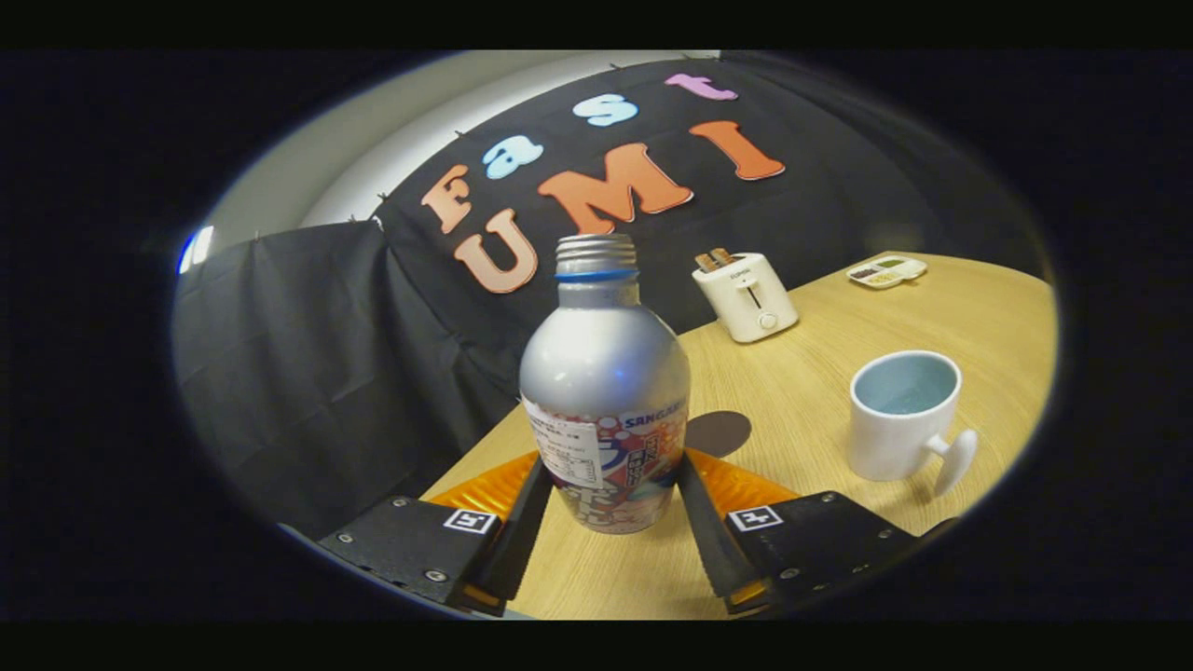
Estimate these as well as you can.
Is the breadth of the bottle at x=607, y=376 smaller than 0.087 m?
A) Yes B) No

A)

